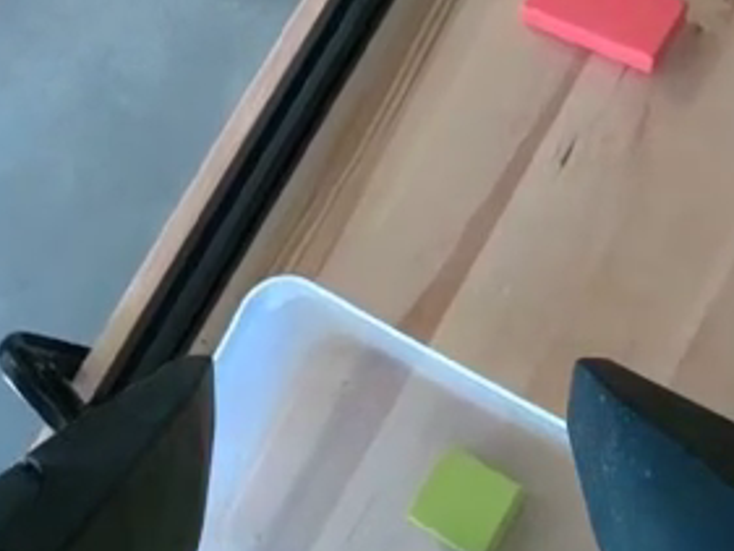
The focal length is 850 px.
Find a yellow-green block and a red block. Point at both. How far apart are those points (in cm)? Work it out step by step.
Yellow-green block: at (466, 502), depth ≈ 29.8 cm
Red block: at (594, 6), depth ≈ 35.2 cm
Difference in the image plane ≈ 20.1 cm
Depth difference = 35.2 − 29.8 = 5.4 cm
Straight-line distance = √(difference in the image plane² + depth difference²) = √(20.1² + 5.4²) = 20.8 cm
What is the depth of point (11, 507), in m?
0.07
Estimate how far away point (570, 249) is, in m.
0.34
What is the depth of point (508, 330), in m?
0.34
